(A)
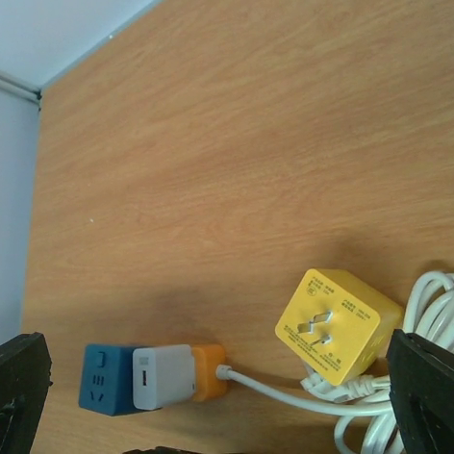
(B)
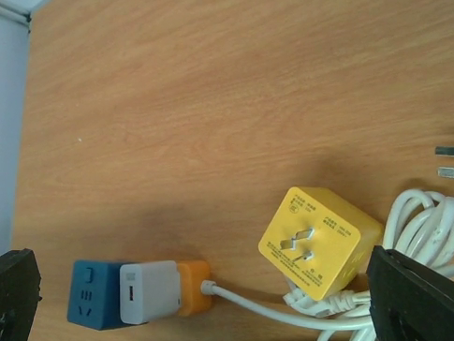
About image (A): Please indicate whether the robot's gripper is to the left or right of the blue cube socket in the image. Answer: right
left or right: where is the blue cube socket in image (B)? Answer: left
